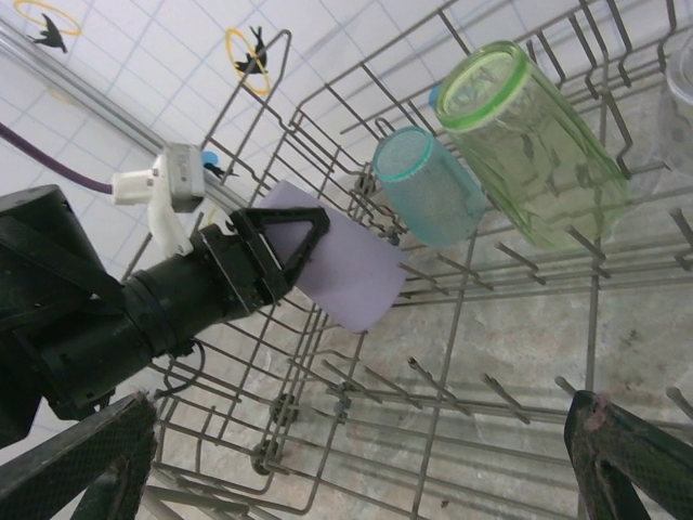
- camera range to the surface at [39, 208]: 215 millimeters
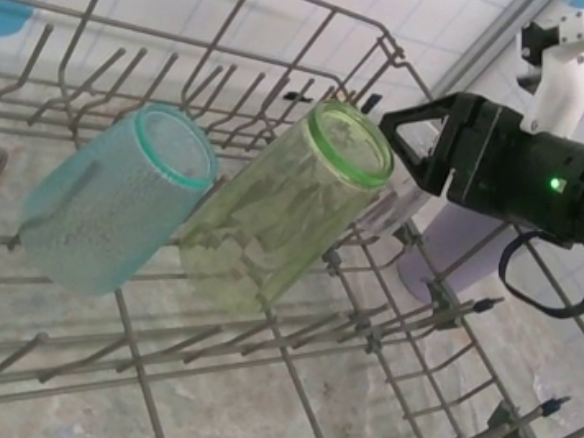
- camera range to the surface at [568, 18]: 375 millimeters
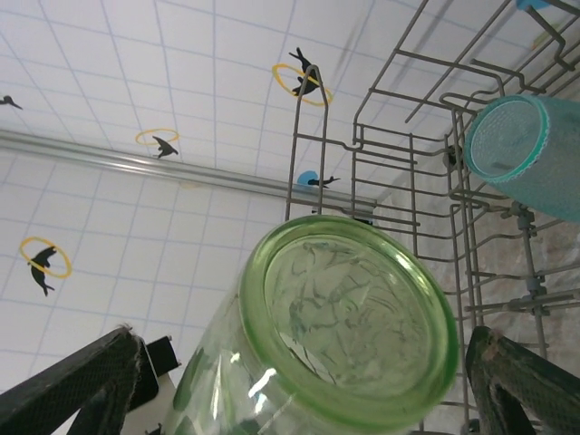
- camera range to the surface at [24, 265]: 687 millimeters
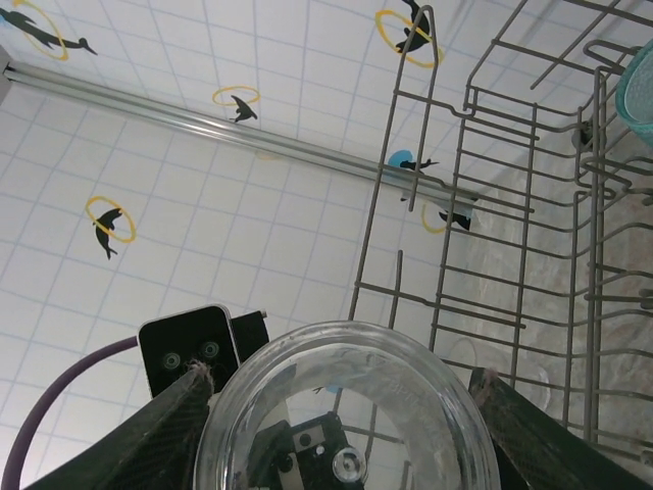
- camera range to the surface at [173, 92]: 739 millimeters
